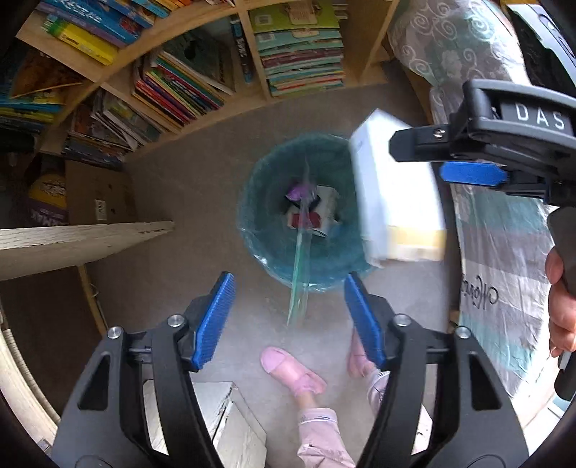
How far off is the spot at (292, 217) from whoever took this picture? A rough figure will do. ~0.52 m
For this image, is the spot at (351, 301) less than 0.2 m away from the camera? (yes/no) Yes
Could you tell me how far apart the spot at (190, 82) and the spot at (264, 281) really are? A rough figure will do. ~0.59 m
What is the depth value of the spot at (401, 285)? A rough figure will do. ~0.60 m
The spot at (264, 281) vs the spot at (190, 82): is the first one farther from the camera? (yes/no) Yes
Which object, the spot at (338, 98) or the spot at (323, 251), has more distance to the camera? The spot at (338, 98)
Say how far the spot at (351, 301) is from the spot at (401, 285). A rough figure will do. ~0.61 m
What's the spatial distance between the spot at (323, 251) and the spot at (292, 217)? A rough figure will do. ~0.11 m
